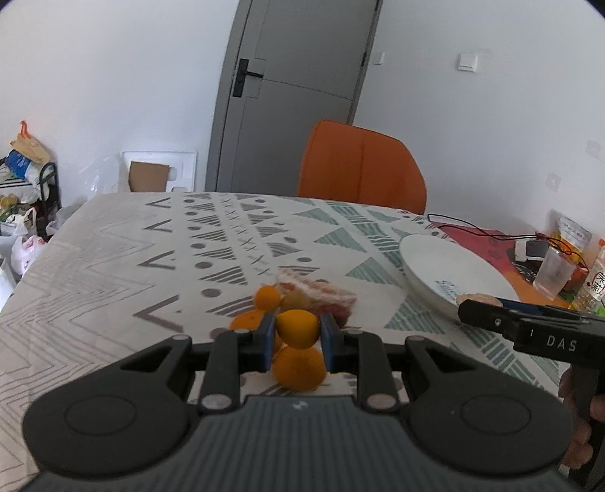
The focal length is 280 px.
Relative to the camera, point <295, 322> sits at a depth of 13.8 cm.
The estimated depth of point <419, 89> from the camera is 114.4 cm.
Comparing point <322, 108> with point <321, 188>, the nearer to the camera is point <321, 188>.
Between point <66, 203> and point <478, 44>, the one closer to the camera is point <478, 44>.
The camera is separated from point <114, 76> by 106.8 cm.
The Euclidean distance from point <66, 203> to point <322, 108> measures 173.9 cm.
